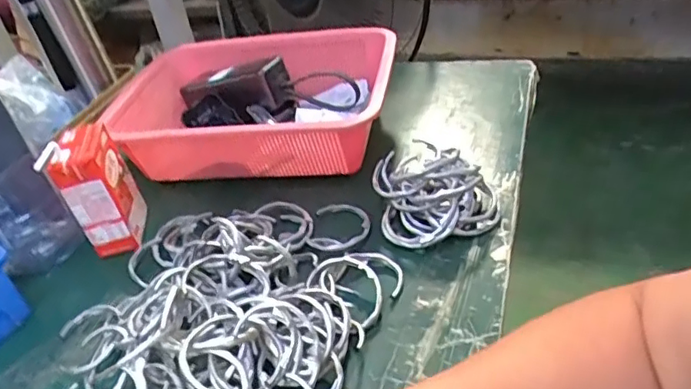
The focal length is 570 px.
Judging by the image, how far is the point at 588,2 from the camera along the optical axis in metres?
1.95

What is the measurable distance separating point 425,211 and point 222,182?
22.6 cm

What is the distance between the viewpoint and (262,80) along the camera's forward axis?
61.5 centimetres

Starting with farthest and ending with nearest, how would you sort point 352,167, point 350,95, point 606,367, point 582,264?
point 582,264 → point 350,95 → point 352,167 → point 606,367

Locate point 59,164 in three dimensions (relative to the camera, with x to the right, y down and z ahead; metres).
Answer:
(-0.240, -0.025, 0.482)

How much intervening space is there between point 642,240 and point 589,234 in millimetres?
120

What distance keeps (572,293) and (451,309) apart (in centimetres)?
99.9

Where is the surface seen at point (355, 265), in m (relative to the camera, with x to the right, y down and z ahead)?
(0.008, 0.057, 0.460)

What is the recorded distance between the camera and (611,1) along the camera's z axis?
186.6cm

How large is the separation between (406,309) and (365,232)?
0.282 ft

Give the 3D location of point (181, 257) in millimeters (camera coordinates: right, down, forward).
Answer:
(-137, 53, 480)

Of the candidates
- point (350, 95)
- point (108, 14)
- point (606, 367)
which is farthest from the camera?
point (108, 14)

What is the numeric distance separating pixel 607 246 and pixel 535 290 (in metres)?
0.27

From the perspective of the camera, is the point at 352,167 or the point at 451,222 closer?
the point at 451,222

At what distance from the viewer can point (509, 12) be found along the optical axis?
1.97 m

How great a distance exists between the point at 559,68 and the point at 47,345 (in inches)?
70.14

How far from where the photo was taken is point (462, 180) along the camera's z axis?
1.595 feet

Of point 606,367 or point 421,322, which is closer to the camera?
point 606,367

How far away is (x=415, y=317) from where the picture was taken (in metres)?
0.43

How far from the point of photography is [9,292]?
47.3 centimetres

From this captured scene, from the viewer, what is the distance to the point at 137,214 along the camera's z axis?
1.836ft

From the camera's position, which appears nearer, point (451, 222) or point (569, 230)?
point (451, 222)

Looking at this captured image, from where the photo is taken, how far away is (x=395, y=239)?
1.595 ft
